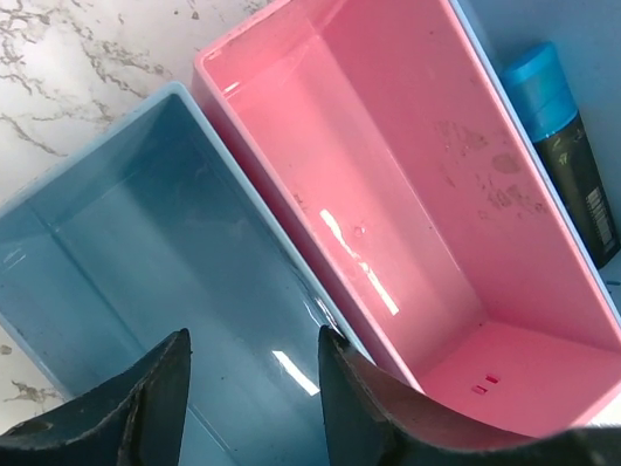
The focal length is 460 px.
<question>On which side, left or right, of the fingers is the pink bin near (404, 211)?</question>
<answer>right</answer>
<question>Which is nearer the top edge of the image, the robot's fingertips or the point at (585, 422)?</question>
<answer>the robot's fingertips</answer>
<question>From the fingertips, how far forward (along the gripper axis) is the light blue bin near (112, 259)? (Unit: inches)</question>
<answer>about 1.8 in</answer>
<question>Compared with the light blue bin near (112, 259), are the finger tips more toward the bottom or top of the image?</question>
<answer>bottom</answer>
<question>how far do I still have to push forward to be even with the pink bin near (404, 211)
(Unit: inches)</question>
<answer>about 3.2 in</answer>
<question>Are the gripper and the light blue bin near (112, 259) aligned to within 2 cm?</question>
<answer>no</answer>
